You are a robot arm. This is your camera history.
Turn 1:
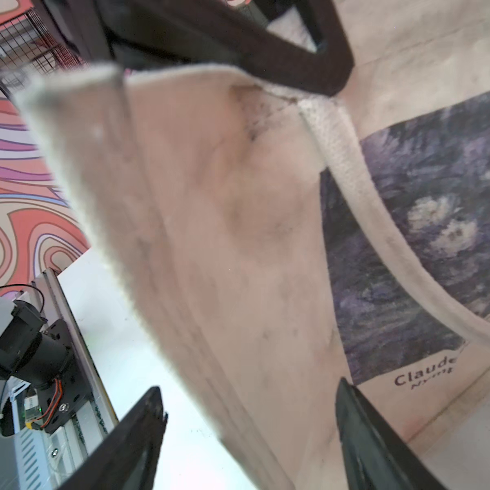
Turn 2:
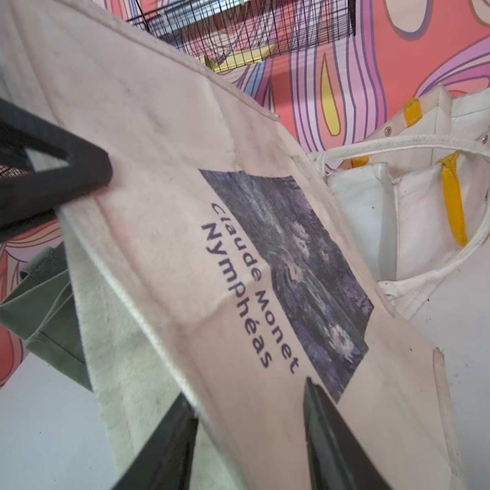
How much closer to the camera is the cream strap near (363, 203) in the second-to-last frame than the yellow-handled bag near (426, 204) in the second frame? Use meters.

0.248 meters

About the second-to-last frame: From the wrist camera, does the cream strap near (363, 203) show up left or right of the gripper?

Right

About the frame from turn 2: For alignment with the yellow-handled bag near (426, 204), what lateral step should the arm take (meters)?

0.225 meters to the right

